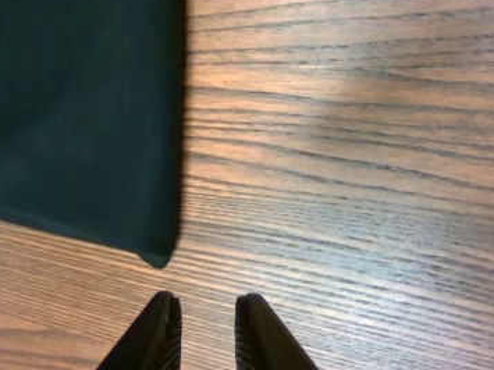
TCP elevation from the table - 10.3 cm
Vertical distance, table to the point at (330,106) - 0.0 cm
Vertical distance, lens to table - 17.6 cm
